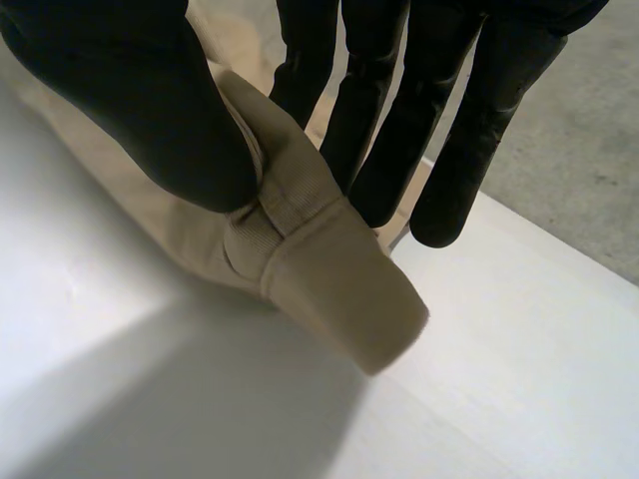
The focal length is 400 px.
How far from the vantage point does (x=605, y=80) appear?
0.546m

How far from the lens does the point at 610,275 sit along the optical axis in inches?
22.59

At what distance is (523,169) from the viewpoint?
0.623 metres

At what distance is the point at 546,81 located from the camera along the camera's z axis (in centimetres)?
57.6

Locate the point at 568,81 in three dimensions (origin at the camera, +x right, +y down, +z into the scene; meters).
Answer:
(0.366, -0.225, 0.565)

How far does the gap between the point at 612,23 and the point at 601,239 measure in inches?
12.06

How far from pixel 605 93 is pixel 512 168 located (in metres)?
0.153

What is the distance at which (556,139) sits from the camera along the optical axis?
592 mm

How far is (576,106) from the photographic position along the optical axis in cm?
56.9

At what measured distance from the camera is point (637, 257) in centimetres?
58.9

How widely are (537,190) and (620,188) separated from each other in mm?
108

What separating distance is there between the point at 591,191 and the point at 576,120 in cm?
10.9

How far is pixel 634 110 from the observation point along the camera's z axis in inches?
21.33

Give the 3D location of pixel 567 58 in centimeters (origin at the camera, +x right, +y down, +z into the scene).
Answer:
(36.0, -25.5, 55.7)
